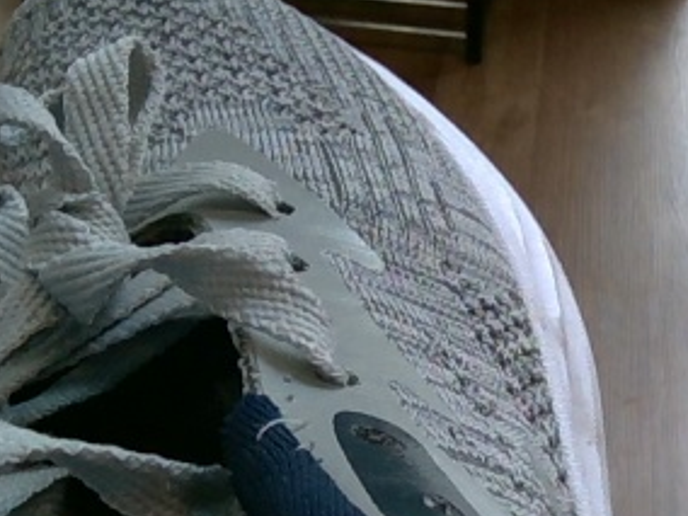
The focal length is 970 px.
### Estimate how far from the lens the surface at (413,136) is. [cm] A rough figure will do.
16 centimetres

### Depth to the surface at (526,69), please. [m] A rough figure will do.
1.09 metres

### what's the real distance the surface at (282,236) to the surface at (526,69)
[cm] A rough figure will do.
101 centimetres

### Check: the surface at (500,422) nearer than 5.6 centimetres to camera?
No

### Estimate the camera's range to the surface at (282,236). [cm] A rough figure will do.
13 centimetres

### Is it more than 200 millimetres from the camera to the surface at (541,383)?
No

